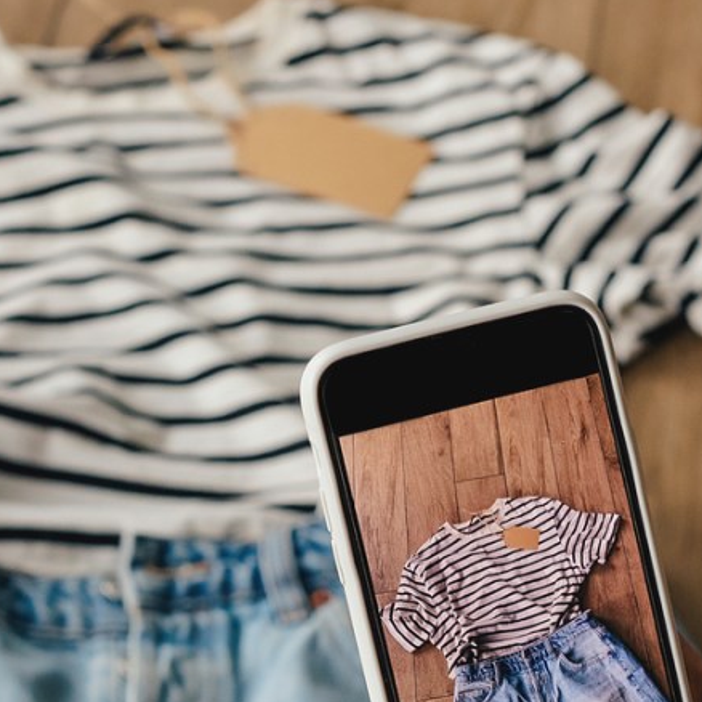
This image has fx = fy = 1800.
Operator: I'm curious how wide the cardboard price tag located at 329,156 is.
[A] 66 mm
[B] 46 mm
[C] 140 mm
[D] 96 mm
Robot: B
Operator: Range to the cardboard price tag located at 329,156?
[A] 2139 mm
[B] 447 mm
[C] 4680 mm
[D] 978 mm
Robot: D
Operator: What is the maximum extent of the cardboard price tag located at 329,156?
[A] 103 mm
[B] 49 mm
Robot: A
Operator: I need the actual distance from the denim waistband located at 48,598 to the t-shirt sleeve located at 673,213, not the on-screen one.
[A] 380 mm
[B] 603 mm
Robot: A
